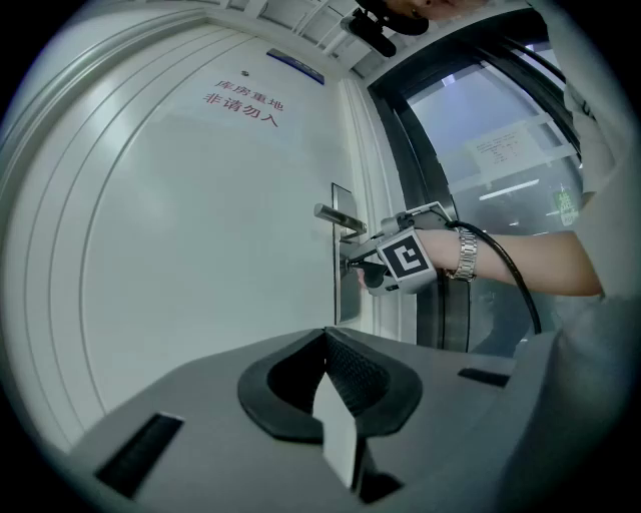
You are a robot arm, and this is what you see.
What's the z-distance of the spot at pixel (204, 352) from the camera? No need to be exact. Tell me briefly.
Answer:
In camera coordinates, the spot at pixel (204, 352) has a depth of 16 cm.
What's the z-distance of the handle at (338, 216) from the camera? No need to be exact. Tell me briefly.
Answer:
In camera coordinates, the handle at (338, 216) has a depth of 26 cm.
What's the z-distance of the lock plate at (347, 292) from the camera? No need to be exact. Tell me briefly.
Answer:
In camera coordinates, the lock plate at (347, 292) has a depth of 32 cm.
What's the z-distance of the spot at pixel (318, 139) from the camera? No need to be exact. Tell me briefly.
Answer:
In camera coordinates, the spot at pixel (318, 139) has a depth of 36 cm.
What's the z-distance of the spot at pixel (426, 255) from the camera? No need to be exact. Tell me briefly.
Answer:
In camera coordinates, the spot at pixel (426, 255) has a depth of 14 cm.
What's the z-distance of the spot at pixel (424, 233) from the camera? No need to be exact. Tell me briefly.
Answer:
In camera coordinates, the spot at pixel (424, 233) has a depth of 18 cm.
